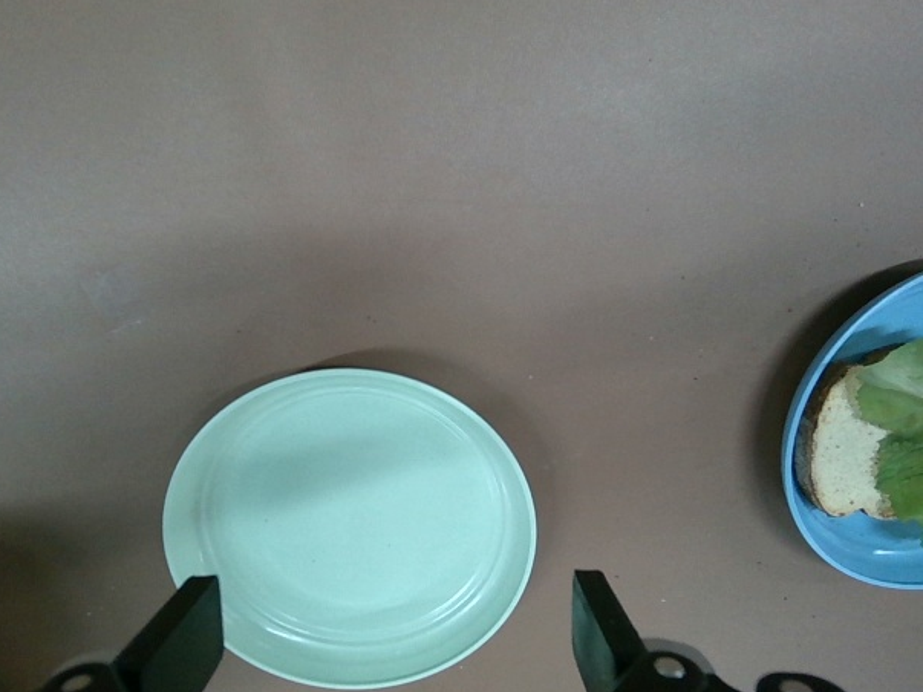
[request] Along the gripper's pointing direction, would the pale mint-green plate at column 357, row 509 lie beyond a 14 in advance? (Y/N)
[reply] N
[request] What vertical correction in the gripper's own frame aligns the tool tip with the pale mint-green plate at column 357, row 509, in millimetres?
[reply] Go 36 mm down.
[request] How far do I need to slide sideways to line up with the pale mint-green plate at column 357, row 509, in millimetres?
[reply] 36 mm to the left or so.
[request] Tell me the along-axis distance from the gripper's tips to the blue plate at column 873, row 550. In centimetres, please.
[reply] Approximately 19 cm.
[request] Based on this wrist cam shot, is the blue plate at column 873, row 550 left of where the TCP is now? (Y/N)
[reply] N
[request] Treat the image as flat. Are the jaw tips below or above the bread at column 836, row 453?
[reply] In the image, the jaw tips are below the bread at column 836, row 453.
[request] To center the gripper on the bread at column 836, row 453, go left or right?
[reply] Right, no doubt.
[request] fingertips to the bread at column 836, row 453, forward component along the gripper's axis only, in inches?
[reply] 6 in along the approach axis.
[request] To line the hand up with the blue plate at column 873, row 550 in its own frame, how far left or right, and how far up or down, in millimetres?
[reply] Move the gripper 273 mm to the right and 68 mm down.
